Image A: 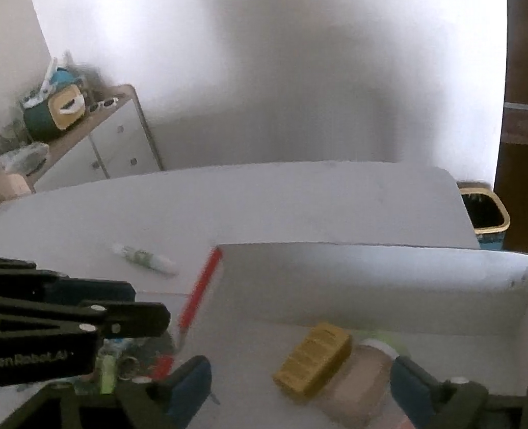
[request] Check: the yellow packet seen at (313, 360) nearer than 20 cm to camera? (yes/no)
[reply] no
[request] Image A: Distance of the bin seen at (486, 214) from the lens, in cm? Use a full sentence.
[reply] Measured from the camera, the bin seen at (486, 214) is 112.2 cm away.
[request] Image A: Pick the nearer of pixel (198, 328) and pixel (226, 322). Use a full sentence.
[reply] Comparing how far pixel (198, 328) and pixel (226, 322) are from the camera, the nearer is pixel (198, 328).
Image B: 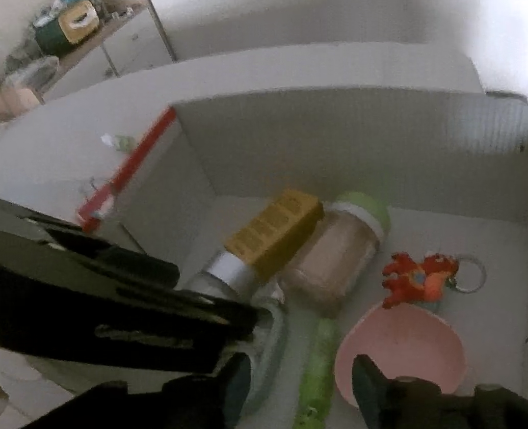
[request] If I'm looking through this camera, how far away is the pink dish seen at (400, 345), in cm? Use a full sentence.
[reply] From the viewpoint of this photo, the pink dish seen at (400, 345) is 19.5 cm away.
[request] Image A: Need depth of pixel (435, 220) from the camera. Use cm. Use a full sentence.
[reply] The camera is separated from pixel (435, 220) by 44.4 cm.
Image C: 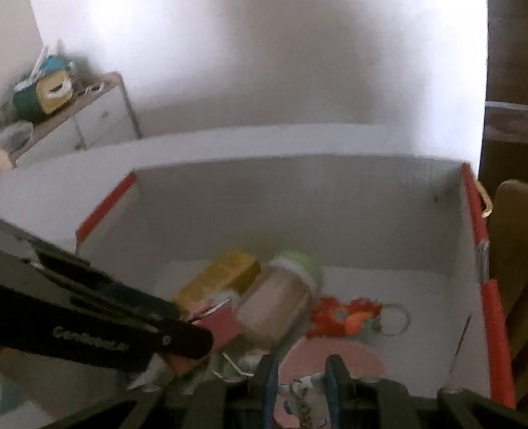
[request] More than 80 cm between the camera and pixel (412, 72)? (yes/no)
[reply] yes
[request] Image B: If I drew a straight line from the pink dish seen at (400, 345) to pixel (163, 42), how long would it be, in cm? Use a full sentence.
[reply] Between the pink dish seen at (400, 345) and pixel (163, 42), the distance is 134.3 cm.
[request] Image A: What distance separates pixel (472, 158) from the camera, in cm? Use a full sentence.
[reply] Looking through the camera, pixel (472, 158) is about 114.8 cm away.
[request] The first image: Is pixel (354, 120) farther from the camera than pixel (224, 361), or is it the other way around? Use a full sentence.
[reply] Between pixel (224, 361) and pixel (354, 120), the one that lies farther from the camera is pixel (354, 120).
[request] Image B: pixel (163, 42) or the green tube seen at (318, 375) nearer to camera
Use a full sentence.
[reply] Of pixel (163, 42) and the green tube seen at (318, 375), the camera is closer to the green tube seen at (318, 375).
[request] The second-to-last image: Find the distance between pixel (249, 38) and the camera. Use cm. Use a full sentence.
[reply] The z-distance from the camera to pixel (249, 38) is 120.1 cm.
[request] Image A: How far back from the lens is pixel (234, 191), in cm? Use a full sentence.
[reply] Relative to the camera, pixel (234, 191) sits at a depth of 58.8 cm.
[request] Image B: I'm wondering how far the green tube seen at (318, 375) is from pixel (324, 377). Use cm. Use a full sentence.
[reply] Pixel (324, 377) and the green tube seen at (318, 375) are 0.3 cm apart.
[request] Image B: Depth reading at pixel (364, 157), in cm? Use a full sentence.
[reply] Looking through the camera, pixel (364, 157) is about 25.9 cm away.
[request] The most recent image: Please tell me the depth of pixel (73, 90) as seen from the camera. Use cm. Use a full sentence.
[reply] The depth of pixel (73, 90) is 119.9 cm.
